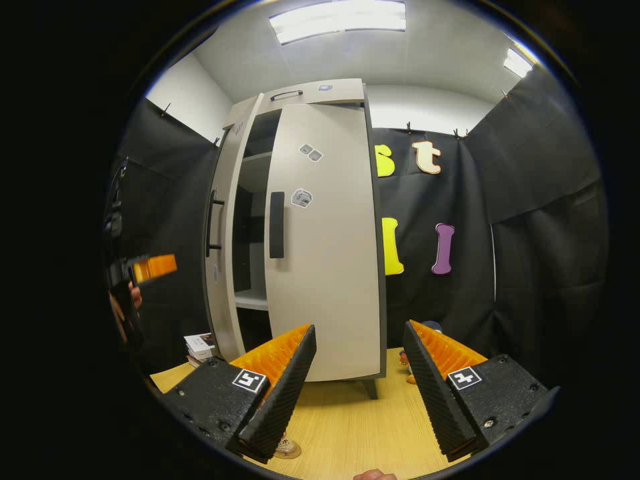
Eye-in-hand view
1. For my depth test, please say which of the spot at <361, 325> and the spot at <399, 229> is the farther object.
Between the spot at <361, 325> and the spot at <399, 229>, the one lying at greater depth is the spot at <399, 229>.
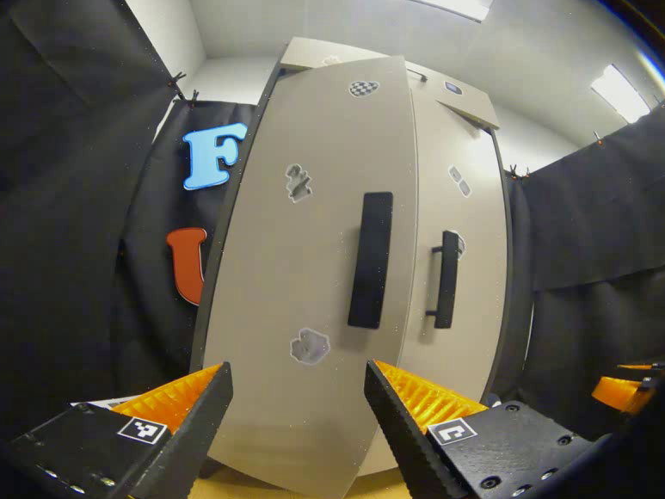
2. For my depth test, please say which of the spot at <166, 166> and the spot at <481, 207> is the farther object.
Between the spot at <166, 166> and the spot at <481, 207>, the one lying at greater depth is the spot at <166, 166>.
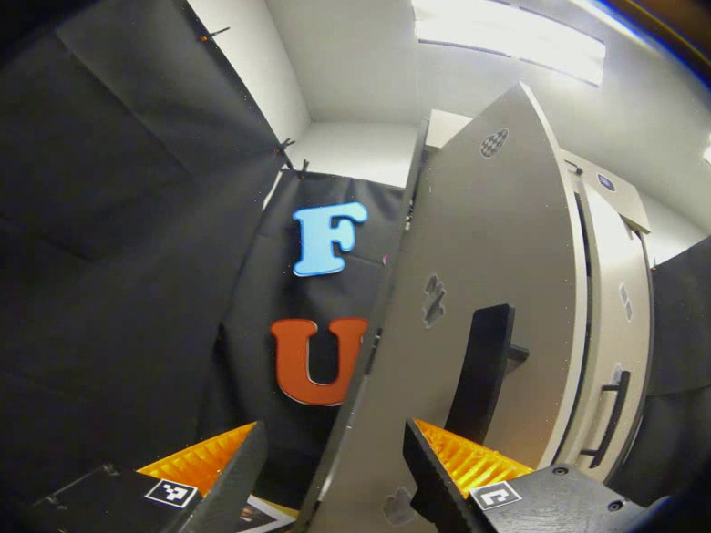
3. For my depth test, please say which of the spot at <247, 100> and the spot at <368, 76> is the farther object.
Between the spot at <247, 100> and the spot at <368, 76>, the one lying at greater depth is the spot at <368, 76>.
